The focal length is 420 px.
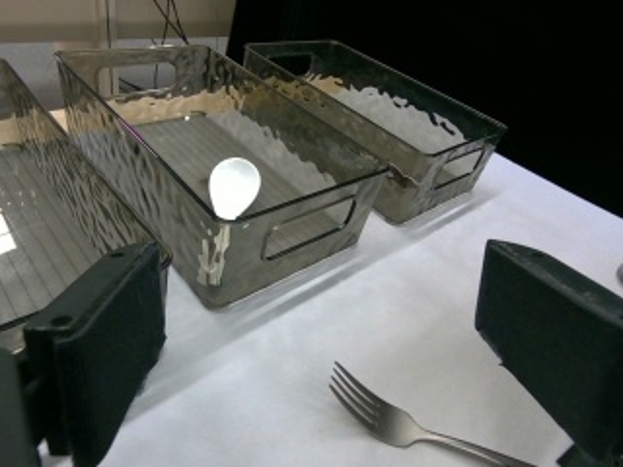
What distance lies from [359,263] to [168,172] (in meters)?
0.17

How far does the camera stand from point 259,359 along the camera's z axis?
0.831ft

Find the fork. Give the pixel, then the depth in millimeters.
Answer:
(392, 419), 239 millimeters

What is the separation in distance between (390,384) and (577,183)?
73.1 centimetres

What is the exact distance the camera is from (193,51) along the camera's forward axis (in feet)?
1.41

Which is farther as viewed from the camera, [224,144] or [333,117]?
[224,144]

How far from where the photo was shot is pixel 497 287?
96 millimetres

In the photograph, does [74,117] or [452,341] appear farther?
[74,117]

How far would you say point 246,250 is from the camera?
0.25 metres

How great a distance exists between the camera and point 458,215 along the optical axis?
0.44 meters

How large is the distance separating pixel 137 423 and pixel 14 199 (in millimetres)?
204

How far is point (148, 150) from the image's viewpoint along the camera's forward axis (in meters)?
0.26

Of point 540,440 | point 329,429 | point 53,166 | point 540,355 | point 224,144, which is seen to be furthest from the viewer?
point 224,144

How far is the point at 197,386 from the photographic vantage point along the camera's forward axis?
23.0 centimetres

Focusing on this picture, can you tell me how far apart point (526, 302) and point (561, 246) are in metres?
0.41

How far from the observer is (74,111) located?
1.143 feet

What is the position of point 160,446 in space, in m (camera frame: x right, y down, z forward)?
(-0.074, 0.104, 0.202)

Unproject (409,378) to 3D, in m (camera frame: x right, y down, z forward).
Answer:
(0.061, 0.091, 0.269)
